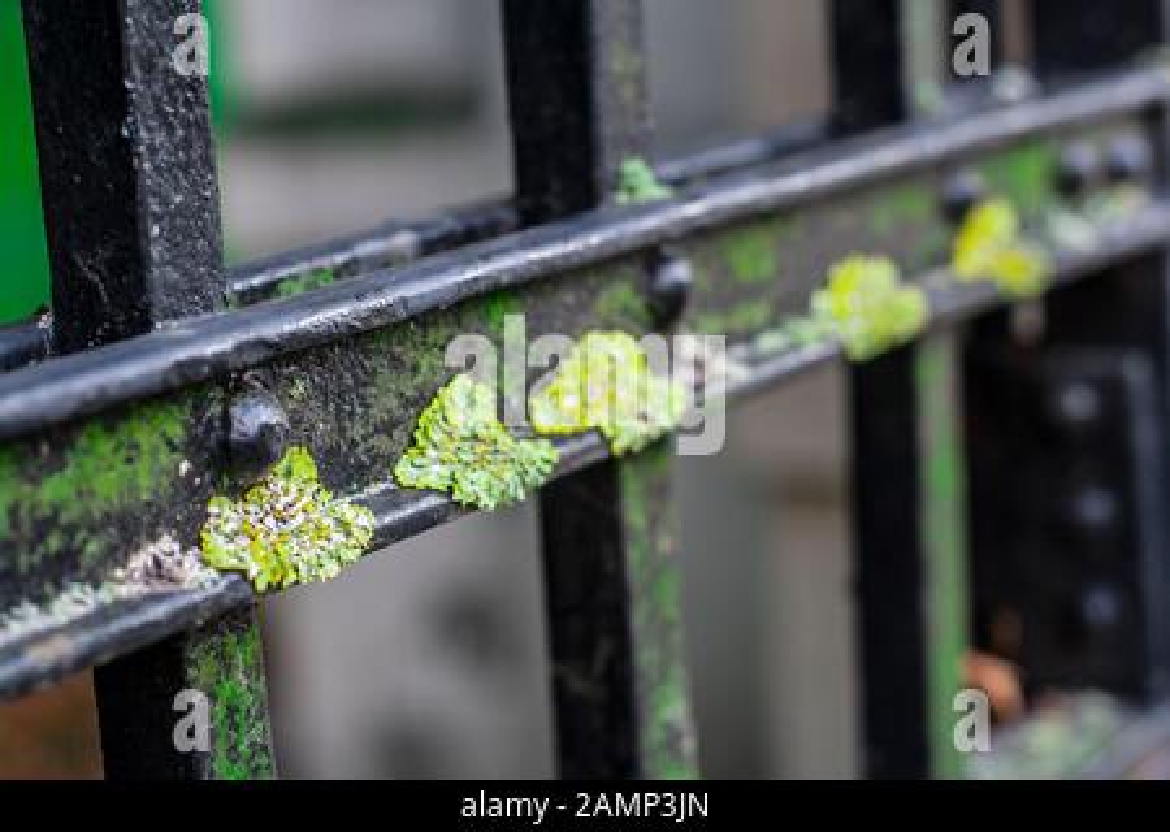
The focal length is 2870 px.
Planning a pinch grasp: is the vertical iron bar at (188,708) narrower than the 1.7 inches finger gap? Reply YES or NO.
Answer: YES
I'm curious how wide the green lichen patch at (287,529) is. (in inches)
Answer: 1.1
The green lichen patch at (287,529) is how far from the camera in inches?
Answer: 17.9
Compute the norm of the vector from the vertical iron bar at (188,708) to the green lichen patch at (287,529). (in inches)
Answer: 1.3
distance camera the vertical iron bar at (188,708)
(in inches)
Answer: 17.7
